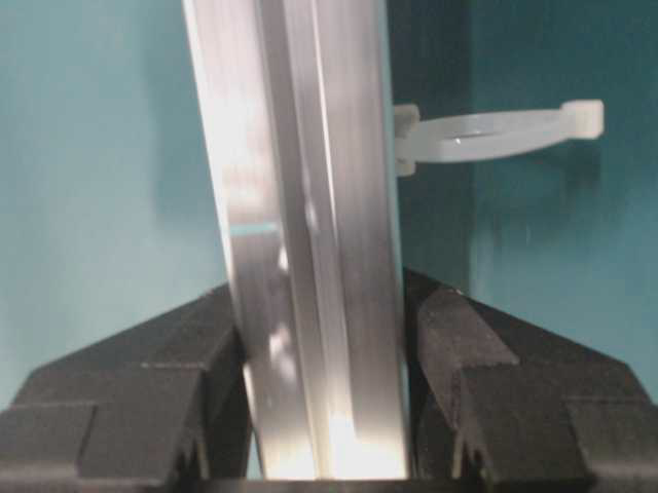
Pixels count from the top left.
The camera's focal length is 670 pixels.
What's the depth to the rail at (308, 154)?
0.106 m
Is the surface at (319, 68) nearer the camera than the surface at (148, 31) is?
Yes
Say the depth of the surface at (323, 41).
0.101 m
